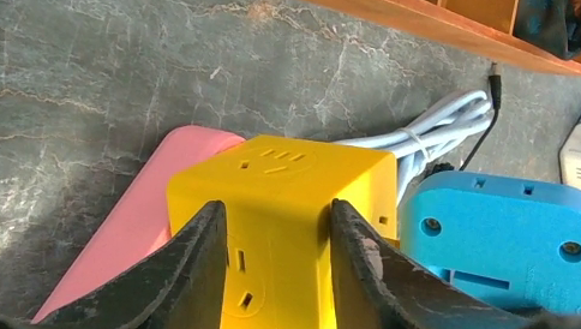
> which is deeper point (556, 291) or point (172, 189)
Point (172, 189).
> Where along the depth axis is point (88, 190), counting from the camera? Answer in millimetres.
Approx. 197 millimeters.
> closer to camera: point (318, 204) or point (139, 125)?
Point (318, 204).
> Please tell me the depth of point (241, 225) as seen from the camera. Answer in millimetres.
Approx. 158 millimeters.
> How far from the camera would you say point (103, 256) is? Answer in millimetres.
Approx. 179 millimeters.
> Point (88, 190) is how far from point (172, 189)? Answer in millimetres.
Approx. 46 millimeters.
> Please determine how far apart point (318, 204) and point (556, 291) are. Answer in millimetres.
Approx. 66 millimeters.
